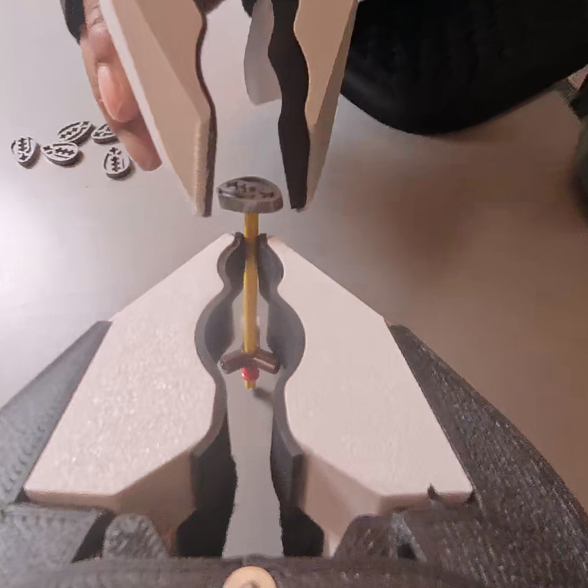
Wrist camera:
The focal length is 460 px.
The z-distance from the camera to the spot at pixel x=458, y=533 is 6 cm.
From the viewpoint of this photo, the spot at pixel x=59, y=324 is 20 cm away.
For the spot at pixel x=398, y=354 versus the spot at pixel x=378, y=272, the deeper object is the spot at pixel x=378, y=272.
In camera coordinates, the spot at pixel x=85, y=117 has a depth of 28 cm.
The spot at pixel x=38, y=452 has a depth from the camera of 7 cm.
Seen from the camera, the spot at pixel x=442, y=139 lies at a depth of 27 cm.
